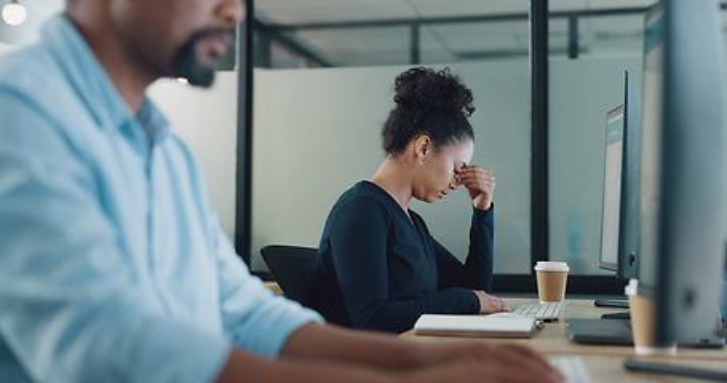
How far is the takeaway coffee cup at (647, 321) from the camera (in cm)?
113.3
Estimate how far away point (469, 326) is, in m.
1.365
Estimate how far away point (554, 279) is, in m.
2.057
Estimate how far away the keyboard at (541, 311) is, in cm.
171.6
